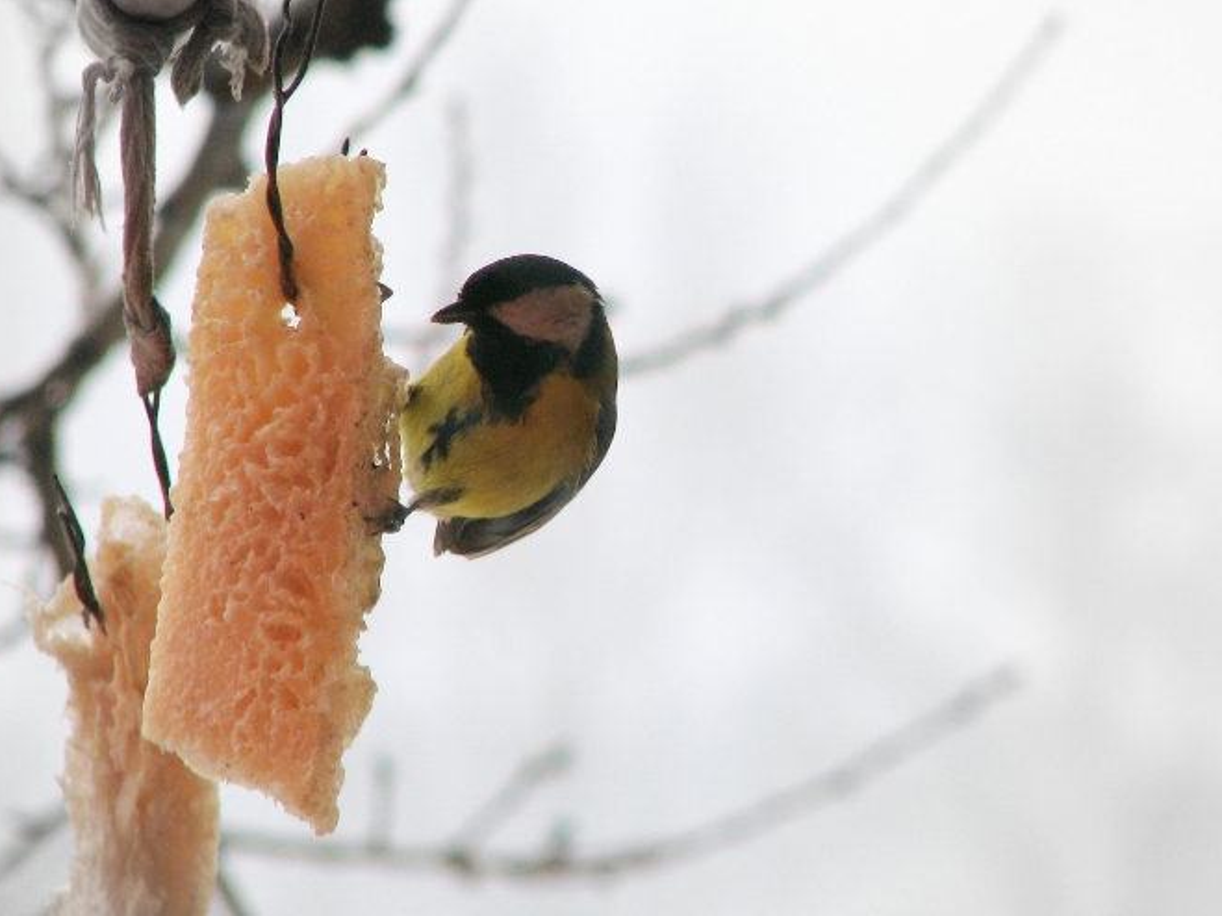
The distance from the camera to the great tit bird comes out to 68 cm.
The camera sees the point at (305, 225) at a depth of 52 cm.
Of the point at (525, 340) and the point at (247, 405), the lower depth value goes to the point at (247, 405).
The distance between the lens and the point at (119, 536) is 54 cm.
